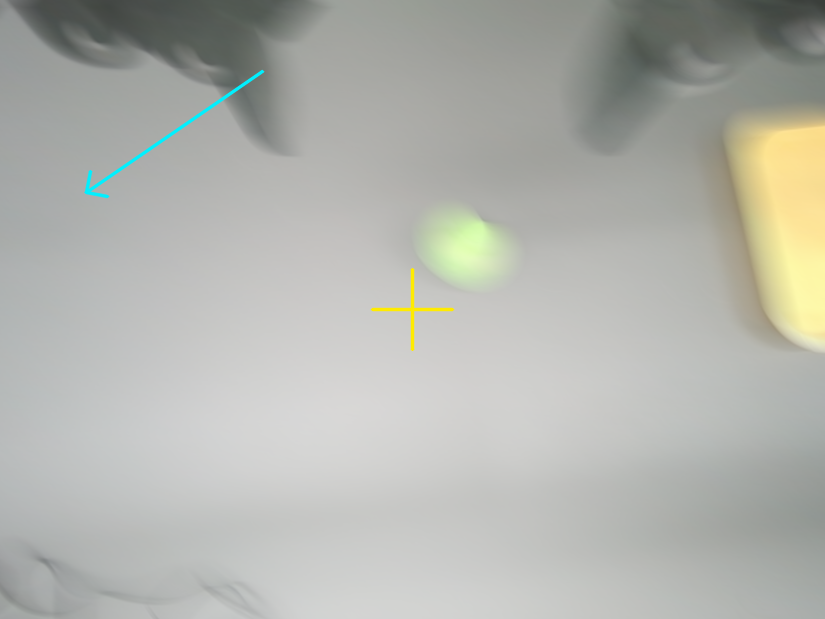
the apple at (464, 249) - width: 3.0 inches
